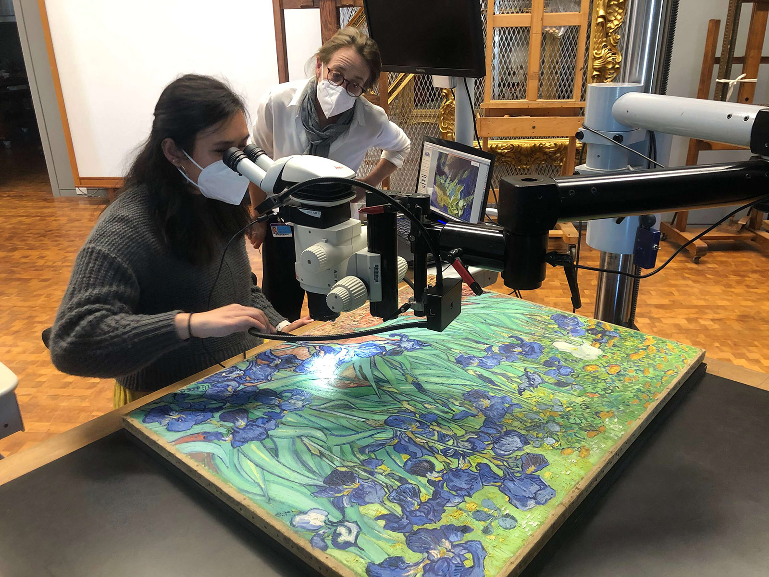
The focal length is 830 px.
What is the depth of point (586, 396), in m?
1.36
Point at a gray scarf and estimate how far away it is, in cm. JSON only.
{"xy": [315, 123], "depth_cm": 217.9}
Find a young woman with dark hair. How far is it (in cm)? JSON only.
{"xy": [169, 257], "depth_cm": 154.3}
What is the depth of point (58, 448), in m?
1.31
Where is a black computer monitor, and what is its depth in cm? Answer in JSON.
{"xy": [455, 179], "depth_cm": 193.6}
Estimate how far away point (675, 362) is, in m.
1.43
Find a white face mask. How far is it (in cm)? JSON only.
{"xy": [219, 182], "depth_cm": 150.3}
